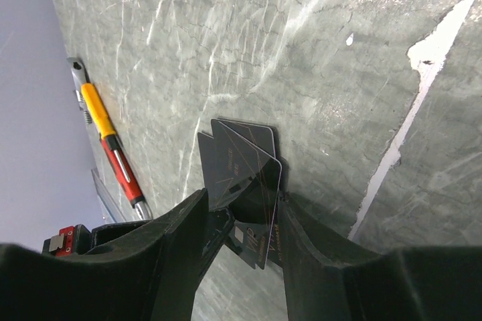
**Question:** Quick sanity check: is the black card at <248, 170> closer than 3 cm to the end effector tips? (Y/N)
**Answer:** Y.

